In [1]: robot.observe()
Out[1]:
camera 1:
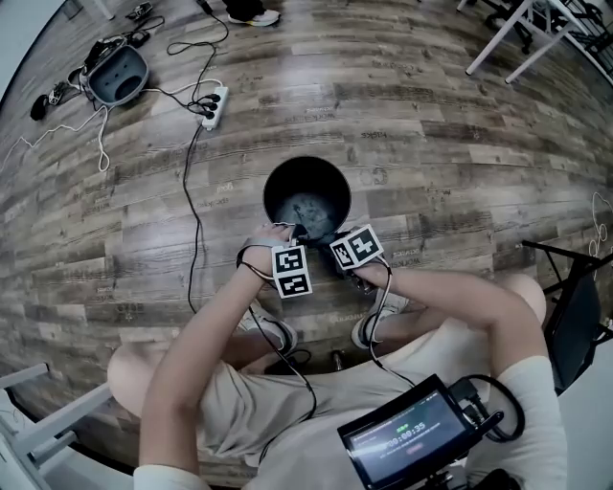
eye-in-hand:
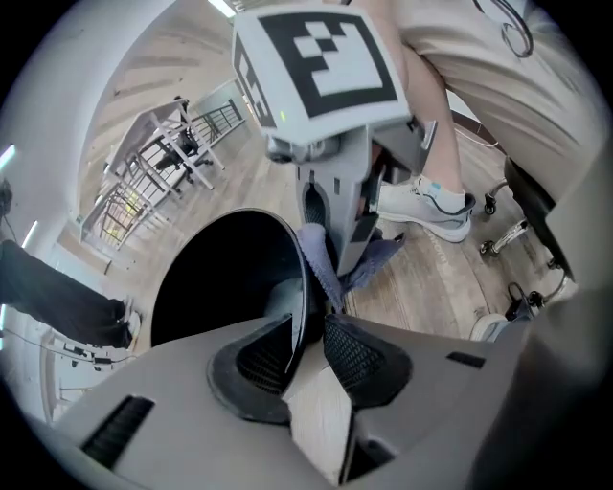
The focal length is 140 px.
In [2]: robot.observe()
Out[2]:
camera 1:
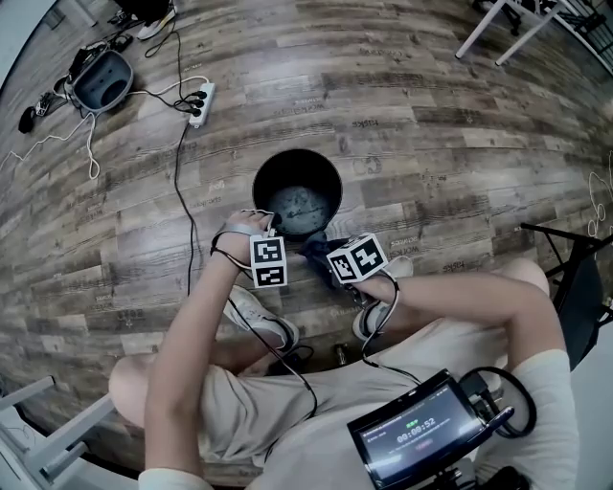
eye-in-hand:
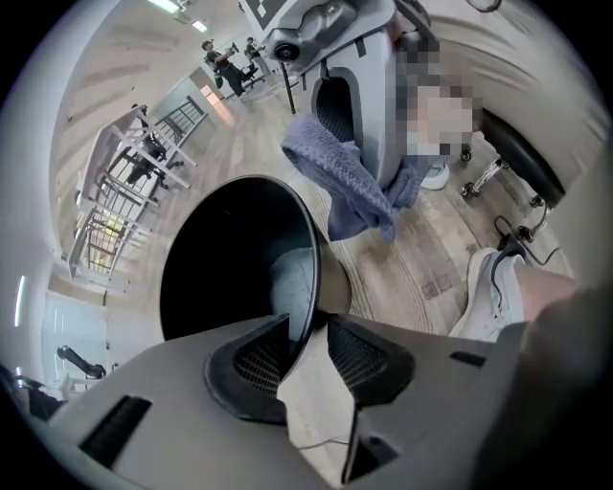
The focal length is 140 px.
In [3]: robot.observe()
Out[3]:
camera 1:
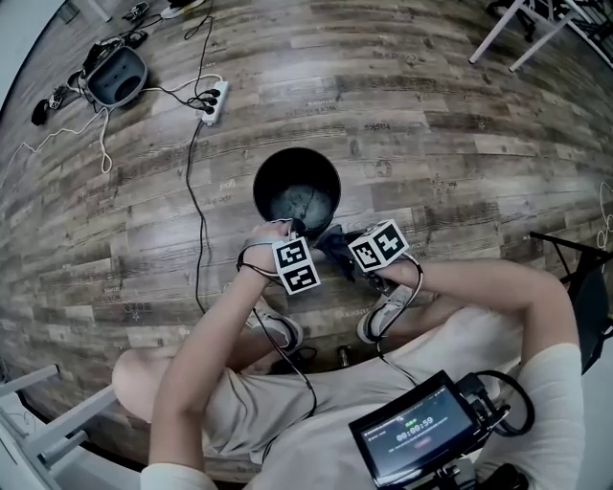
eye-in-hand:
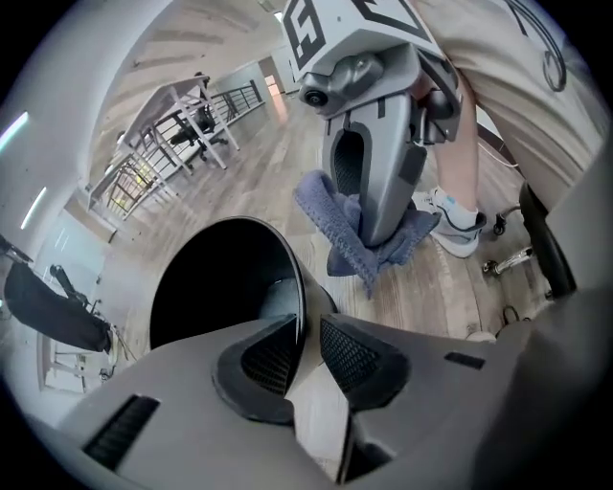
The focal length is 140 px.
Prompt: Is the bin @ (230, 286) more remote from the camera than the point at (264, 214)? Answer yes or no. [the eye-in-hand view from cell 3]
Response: no

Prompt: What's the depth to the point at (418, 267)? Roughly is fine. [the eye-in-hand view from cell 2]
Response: 26 cm

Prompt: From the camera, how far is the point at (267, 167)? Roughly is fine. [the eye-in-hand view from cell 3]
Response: 75 cm

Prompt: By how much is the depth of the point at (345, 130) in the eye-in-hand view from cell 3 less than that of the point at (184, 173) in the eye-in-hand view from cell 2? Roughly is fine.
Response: 104 cm

